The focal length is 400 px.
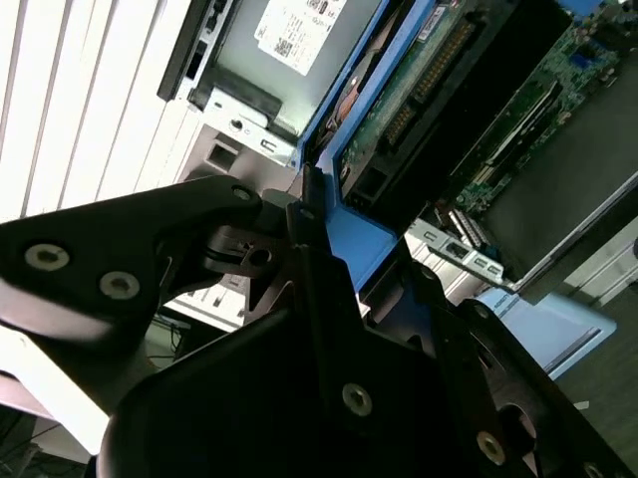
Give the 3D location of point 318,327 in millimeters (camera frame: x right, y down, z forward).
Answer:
(0, 17, 75)

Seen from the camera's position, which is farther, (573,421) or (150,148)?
(150,148)

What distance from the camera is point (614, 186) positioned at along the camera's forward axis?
1.014ft

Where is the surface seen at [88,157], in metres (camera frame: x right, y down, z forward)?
(-0.278, -0.095, 0.473)

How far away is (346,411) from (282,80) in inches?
10.03

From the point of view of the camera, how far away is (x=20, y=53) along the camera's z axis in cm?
41.3

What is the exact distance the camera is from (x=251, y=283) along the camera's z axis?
0.11m

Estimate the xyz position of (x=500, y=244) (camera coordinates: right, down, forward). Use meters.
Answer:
(0.194, 0.008, 0.416)

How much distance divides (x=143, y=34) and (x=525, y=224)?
1.427 ft

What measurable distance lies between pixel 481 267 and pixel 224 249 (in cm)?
28.5

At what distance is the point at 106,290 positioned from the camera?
66mm

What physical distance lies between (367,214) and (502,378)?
6.2 centimetres

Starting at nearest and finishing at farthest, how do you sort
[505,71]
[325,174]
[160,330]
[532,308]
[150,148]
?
1. [505,71]
2. [325,174]
3. [150,148]
4. [532,308]
5. [160,330]

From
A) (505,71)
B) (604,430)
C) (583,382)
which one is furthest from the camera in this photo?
(604,430)

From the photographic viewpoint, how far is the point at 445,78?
11.3cm

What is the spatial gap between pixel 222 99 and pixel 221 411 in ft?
0.81

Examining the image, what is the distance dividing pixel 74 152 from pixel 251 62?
1.047 feet

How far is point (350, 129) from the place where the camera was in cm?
15.9

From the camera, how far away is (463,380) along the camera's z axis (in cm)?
8.1

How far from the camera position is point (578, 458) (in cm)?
8.1

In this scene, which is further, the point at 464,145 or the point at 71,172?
the point at 71,172

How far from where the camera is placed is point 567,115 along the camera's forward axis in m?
0.42
